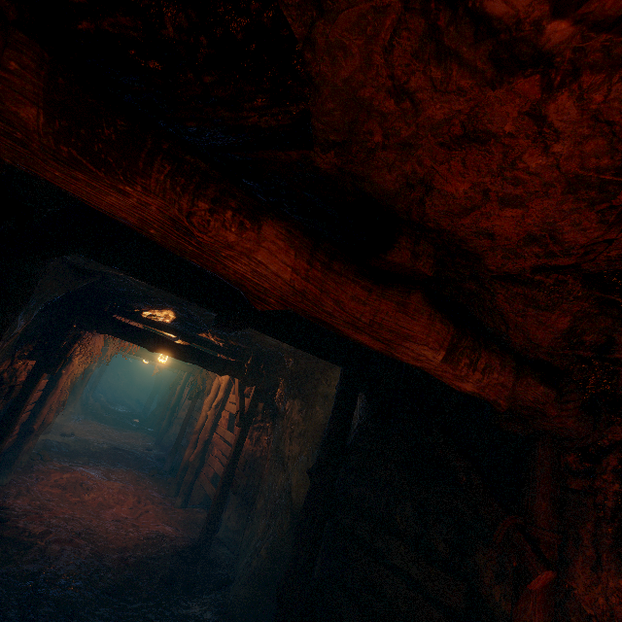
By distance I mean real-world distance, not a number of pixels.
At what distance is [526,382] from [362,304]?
1261 millimetres

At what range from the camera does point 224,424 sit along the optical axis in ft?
33.5

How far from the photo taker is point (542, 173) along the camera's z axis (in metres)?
1.38

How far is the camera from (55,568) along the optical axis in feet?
16.0

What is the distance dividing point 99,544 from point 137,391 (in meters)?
26.7

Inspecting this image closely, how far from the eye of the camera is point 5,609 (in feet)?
12.9

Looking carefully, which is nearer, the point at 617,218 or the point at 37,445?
the point at 617,218

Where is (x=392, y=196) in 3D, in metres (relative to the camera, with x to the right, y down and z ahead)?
(0.46, -0.64, 1.75)

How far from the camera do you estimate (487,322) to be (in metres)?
2.36

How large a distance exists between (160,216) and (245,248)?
287 mm

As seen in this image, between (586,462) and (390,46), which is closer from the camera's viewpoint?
(390,46)

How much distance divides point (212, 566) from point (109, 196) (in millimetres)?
7896

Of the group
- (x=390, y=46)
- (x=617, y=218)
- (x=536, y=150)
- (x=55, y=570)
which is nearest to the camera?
(x=390, y=46)

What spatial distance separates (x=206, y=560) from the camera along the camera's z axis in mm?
6359

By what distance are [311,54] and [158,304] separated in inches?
238

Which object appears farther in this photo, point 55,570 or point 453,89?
point 55,570

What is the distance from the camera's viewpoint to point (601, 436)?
2277 millimetres

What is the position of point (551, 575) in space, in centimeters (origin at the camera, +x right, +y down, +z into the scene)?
(157, 172, 202)

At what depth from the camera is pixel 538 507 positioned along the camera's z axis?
2268 millimetres

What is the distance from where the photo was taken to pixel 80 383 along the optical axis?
45.5 ft

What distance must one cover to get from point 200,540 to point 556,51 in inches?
339

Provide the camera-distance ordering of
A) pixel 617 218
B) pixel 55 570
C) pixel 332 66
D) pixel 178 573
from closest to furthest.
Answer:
pixel 332 66 < pixel 617 218 < pixel 55 570 < pixel 178 573

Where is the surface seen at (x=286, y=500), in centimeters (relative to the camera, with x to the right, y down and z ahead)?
(-44, 339, 557)
